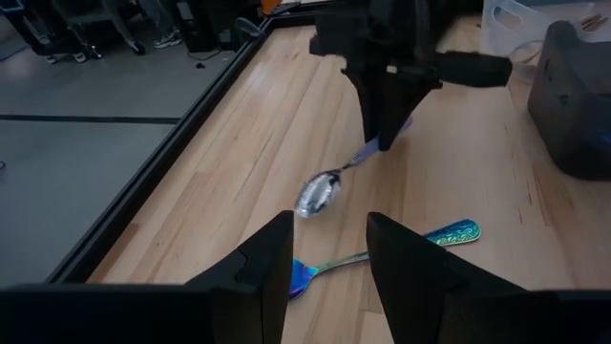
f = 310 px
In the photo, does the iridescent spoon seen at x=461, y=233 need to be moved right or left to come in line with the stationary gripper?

left

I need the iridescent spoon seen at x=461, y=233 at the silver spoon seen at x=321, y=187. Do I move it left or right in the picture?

left

